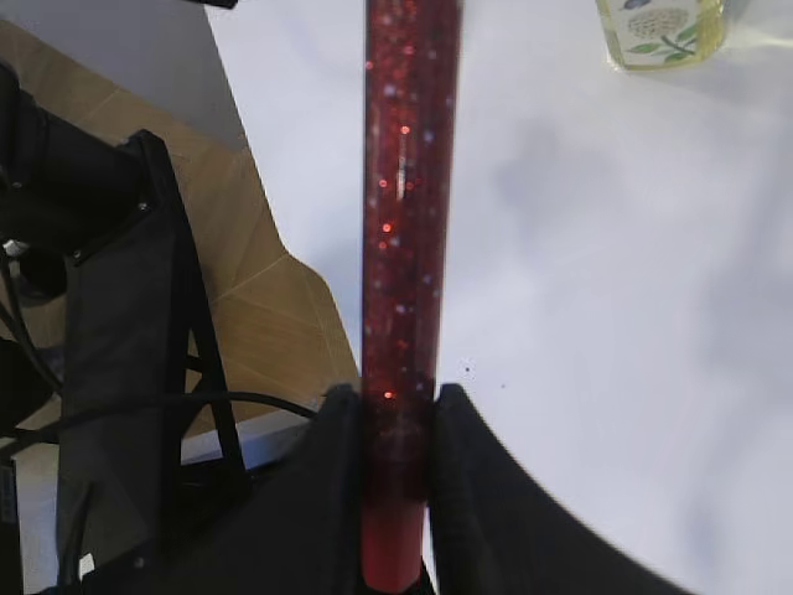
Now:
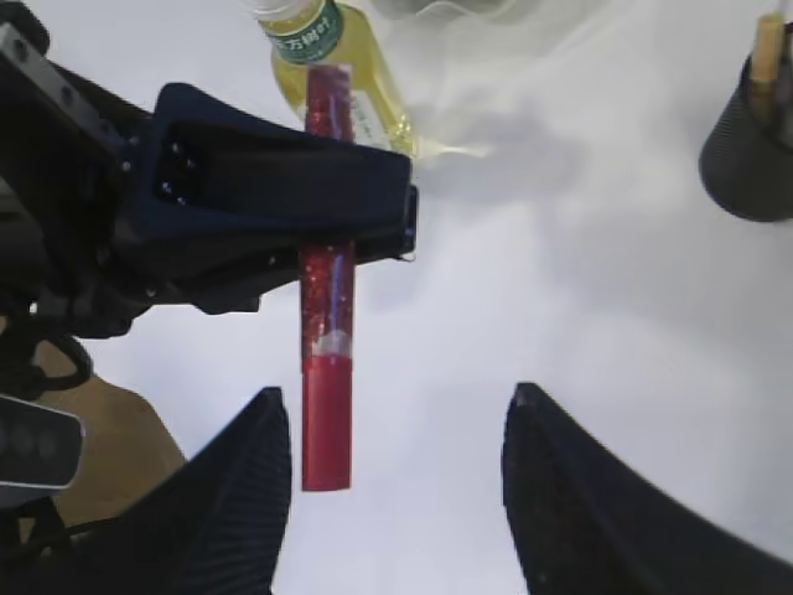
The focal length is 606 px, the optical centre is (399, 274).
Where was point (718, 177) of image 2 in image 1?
out of view
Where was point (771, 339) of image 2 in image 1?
out of view
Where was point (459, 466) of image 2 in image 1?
[688, 465]
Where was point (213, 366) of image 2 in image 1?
hidden
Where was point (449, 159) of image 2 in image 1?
[771, 51]
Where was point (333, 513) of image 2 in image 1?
hidden
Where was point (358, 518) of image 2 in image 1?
hidden
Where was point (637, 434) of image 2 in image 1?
out of view
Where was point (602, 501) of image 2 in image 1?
on the gripper
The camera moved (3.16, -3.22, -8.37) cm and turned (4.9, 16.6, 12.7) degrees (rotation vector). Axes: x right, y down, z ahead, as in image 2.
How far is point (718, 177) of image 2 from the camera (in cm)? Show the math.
Same point in image 1: out of view, so can't triangulate
Depth by eye ≈ 38.7 cm
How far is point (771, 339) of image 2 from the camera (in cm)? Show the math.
Same point in image 1: out of view, so can't triangulate
Depth by eye ≈ 37.9 cm
